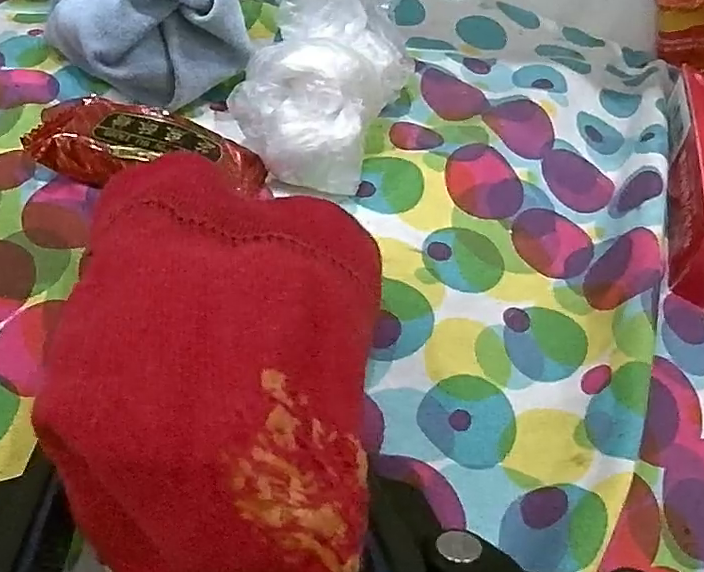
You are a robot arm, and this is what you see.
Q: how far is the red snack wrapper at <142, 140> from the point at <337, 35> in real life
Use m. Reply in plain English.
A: 0.066 meters
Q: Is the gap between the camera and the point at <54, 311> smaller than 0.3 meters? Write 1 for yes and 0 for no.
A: 1
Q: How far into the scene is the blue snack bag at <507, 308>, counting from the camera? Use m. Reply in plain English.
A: The camera can't see the blue snack bag from here.
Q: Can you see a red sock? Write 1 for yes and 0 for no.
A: 1
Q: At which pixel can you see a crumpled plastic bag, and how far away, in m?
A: <322, 85>, 0.164 meters
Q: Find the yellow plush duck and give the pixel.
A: The camera can't see the yellow plush duck from here.
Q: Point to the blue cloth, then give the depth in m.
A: <152, 25>, 0.167 meters
